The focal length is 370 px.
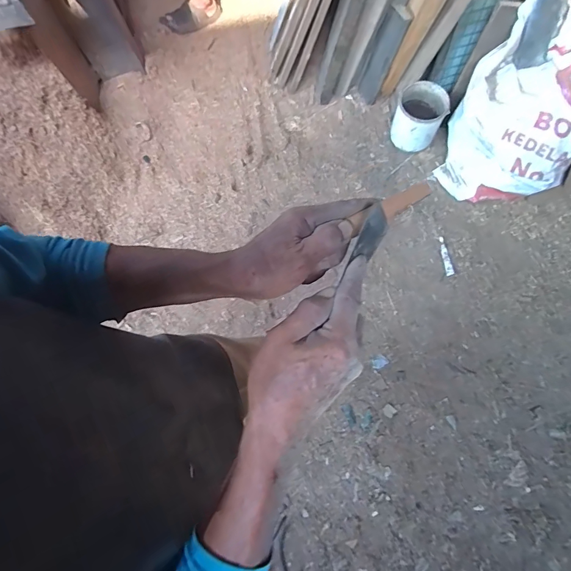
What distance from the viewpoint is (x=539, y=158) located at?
1.216 m

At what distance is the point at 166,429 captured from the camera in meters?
0.354

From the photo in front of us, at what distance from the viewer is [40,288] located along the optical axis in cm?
31.4

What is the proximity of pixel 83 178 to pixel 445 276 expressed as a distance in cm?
144.5

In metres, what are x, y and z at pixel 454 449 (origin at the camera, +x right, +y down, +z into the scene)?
(0.580, 0.563, 1.285)

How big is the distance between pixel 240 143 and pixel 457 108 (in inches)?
33.80

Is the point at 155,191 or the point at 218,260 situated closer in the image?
the point at 218,260

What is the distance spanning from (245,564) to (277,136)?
1.537 m

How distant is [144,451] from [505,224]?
1.588 meters

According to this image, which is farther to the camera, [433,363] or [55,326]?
[433,363]

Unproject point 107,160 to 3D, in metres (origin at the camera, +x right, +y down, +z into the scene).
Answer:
(-0.694, -0.488, 1.455)

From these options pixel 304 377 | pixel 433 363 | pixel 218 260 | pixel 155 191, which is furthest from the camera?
pixel 155 191

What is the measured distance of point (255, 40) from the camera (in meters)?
1.654

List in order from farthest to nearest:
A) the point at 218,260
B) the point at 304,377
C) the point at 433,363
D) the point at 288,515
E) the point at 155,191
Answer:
the point at 155,191 > the point at 433,363 > the point at 288,515 > the point at 218,260 > the point at 304,377

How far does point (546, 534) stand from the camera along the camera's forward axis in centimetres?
122.1

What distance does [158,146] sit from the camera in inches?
61.78

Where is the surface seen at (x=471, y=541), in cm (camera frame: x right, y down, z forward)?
(60.2, 82.6, 120.7)

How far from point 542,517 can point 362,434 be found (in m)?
0.631

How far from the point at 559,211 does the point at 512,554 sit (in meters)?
1.240

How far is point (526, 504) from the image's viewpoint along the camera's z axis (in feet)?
4.059

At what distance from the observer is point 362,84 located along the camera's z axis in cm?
153.9

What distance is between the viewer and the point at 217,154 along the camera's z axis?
1587 mm

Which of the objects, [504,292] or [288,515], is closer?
[288,515]
